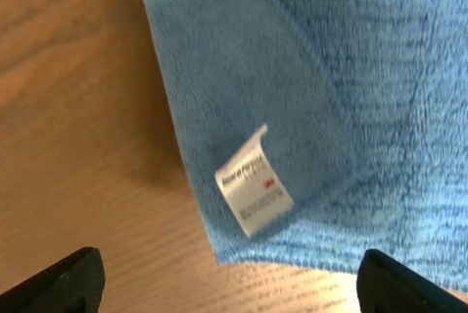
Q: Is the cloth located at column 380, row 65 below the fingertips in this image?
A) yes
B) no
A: B
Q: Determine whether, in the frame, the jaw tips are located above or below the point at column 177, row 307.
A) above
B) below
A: A
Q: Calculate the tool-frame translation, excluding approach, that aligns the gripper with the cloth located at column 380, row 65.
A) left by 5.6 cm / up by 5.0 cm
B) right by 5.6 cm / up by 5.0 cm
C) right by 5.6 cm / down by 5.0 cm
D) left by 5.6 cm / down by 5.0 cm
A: B
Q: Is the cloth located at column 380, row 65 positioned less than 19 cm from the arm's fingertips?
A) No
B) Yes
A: B
